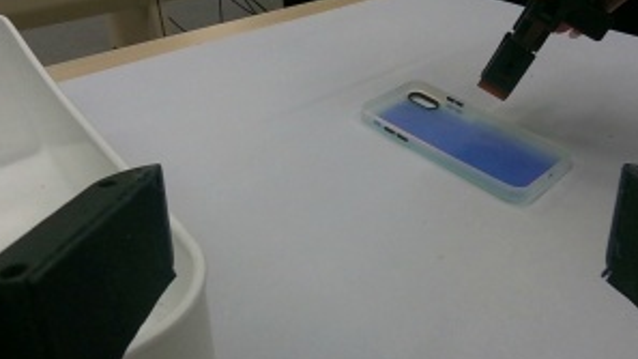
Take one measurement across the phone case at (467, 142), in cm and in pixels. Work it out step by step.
Real span ≈ 15.9 cm
Endpoints: (376, 97), (551, 184)
Span in pixels = √((551 − 376)² + (184 − 97)²) = 195 px
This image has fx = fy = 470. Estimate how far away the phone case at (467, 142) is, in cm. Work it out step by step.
Depth = focal length × real span ÷ span in pixels = 470 × 15.9 ÷ 195 = 38.3 cm
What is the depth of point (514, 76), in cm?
33.1
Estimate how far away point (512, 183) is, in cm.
31.0
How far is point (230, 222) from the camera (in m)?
0.270
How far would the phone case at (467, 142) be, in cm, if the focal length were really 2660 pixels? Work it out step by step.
Depth = focal length × real span ÷ span in pixels = 2660 × 15.9 ÷ 195 = 216.9 cm
